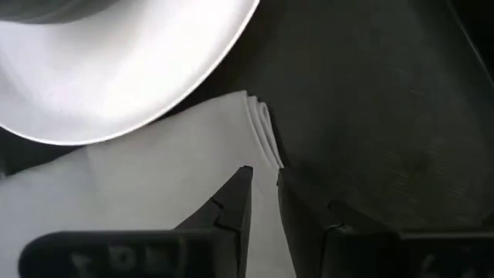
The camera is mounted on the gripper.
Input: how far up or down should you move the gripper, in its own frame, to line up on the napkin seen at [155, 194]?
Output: Down by 24 mm
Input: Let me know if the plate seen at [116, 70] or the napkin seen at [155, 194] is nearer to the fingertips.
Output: Nearer: the napkin
